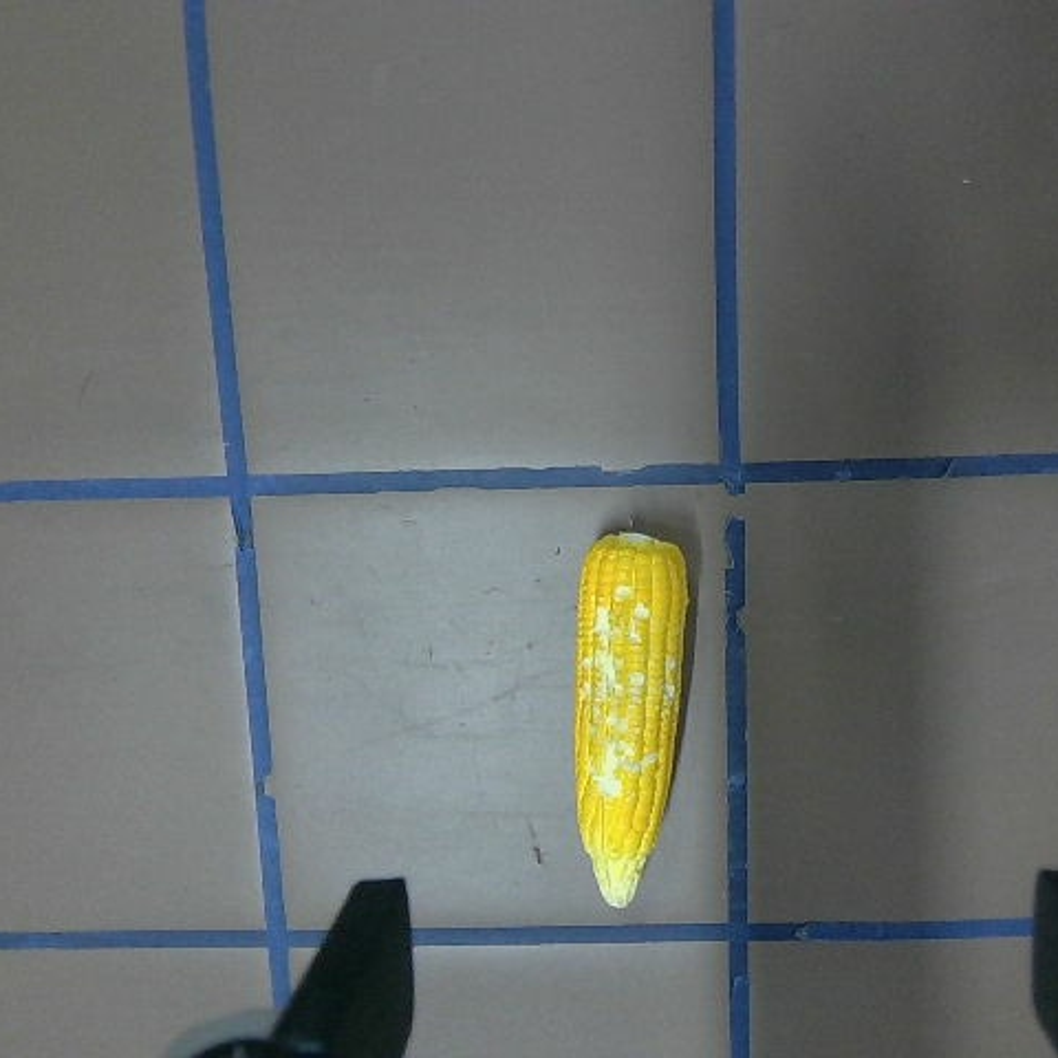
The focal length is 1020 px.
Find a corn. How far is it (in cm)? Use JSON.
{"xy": [635, 574], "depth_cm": 45.0}
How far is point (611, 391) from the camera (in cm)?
47.6
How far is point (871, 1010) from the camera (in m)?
0.53
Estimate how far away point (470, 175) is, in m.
0.46
